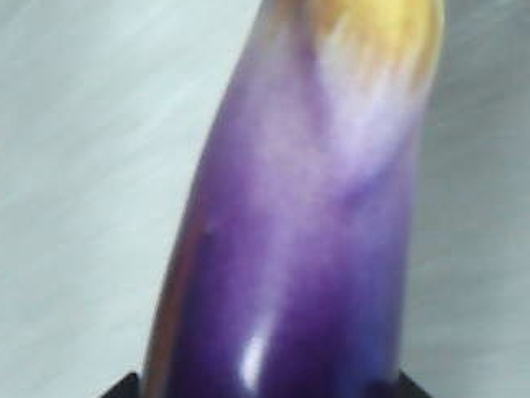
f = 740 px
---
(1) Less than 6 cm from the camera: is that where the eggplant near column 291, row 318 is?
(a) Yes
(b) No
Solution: (b) No
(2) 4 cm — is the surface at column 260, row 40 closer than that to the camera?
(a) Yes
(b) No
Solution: (b) No
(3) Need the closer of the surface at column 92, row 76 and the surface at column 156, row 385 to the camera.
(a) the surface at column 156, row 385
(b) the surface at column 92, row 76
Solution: (a) the surface at column 156, row 385
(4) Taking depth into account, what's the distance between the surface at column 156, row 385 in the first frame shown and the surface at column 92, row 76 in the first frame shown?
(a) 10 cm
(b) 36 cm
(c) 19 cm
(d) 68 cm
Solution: (c) 19 cm
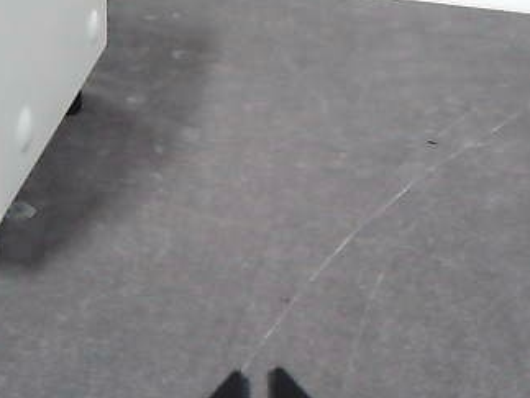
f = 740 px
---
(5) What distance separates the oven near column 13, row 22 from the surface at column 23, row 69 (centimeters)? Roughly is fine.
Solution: 2 cm
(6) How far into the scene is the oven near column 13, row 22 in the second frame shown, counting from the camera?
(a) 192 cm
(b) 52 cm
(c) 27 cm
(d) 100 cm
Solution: (c) 27 cm
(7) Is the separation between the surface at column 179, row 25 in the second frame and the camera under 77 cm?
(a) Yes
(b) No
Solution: (a) Yes
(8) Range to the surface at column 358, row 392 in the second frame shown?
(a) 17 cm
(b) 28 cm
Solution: (b) 28 cm
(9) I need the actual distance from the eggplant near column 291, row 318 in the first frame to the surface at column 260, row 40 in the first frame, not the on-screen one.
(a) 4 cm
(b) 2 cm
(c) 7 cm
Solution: (a) 4 cm
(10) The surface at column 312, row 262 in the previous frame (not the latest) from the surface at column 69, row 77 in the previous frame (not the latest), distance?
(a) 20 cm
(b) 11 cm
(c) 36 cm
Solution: (a) 20 cm
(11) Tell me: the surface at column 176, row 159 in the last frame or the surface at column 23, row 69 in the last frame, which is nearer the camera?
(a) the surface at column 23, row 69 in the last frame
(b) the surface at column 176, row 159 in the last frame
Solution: (a) the surface at column 23, row 69 in the last frame
